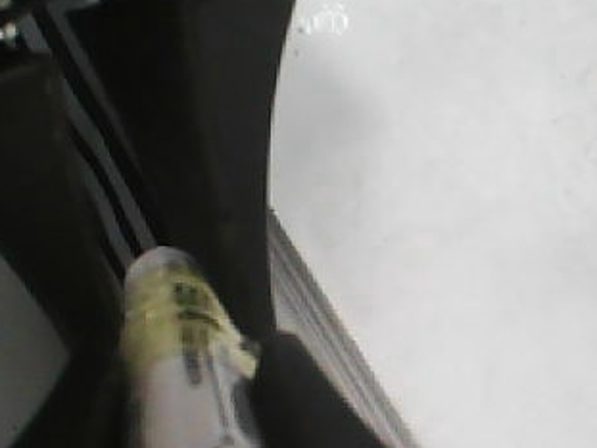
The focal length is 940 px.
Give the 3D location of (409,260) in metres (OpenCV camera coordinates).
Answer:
(0.032, 0.010, 0.282)

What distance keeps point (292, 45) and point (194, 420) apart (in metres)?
0.24

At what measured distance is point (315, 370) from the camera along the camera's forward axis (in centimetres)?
10.5

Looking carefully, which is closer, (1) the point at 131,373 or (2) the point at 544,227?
(1) the point at 131,373

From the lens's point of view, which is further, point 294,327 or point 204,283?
point 294,327

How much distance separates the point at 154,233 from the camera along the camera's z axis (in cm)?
23.0

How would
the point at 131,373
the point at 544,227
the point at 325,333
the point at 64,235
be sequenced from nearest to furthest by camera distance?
the point at 131,373
the point at 64,235
the point at 544,227
the point at 325,333

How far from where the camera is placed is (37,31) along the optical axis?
6.65 inches

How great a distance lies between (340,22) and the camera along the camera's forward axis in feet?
1.00

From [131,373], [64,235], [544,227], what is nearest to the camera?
[131,373]

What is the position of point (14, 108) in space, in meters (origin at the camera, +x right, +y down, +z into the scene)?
(-0.043, -0.017, 0.138)

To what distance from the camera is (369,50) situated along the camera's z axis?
29.9 centimetres

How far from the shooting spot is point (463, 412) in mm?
269

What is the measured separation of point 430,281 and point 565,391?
0.04m

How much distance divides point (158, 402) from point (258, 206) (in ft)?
0.24

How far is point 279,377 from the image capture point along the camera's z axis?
101 millimetres

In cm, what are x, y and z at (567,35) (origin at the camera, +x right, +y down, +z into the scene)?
(7.5, -5.3, 27.1)

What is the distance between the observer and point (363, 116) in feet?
0.97

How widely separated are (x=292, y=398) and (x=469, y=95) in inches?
7.84

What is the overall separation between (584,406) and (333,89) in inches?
4.65

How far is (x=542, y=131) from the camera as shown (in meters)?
0.27
